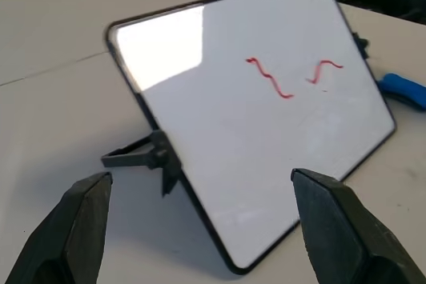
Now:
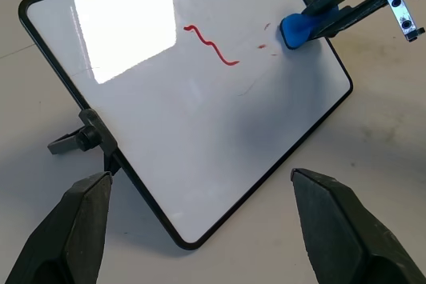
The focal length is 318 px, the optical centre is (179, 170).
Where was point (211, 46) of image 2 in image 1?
[269, 79]
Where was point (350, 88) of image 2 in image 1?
[394, 128]
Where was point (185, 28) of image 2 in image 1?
[247, 60]
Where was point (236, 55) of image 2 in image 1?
[291, 89]
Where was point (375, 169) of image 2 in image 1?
[423, 211]
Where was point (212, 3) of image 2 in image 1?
[272, 39]
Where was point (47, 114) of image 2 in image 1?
[98, 129]
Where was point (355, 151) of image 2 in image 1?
[400, 191]
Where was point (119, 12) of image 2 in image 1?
[191, 41]
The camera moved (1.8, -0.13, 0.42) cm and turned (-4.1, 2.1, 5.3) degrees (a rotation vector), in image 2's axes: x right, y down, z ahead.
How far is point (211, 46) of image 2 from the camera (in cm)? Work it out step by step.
Same point in image 1: (269, 79)
Lens distortion: small
Without the rotation = (269, 79) rotated by (4.1, -2.1, -5.3) degrees = (249, 47)
Parallax in x = 249 - 211 = 38 px
Pixels from centre = 249 - 179 = 70 px
Depth = (focal length · move right - pixels from centre · move ahead) / parallax = (318 · 1.8 - 70 · 0.42) / 38 = (572.4 - 29.4) / 38 = 543 / 38 = 14.3 cm
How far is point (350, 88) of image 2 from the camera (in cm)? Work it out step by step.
Same point in image 1: (394, 128)
Lens distortion: small
Without the rotation = (394, 128) rotated by (4.1, -2.1, -5.3) degrees = (375, 87)
Parallax in x = 375 - 350 = 25 px
Pixels from centre = 375 - 179 = 196 px
Depth = (focal length · move right - pixels from centre · move ahead) / parallax = (318 · 1.8 - 196 · 0.42) / 25 = (572.4 - 82.32) / 25 = 490.08 / 25 = 19.6 cm
